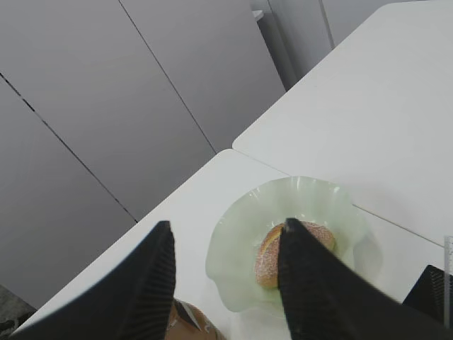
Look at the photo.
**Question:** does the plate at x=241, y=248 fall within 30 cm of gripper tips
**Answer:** no

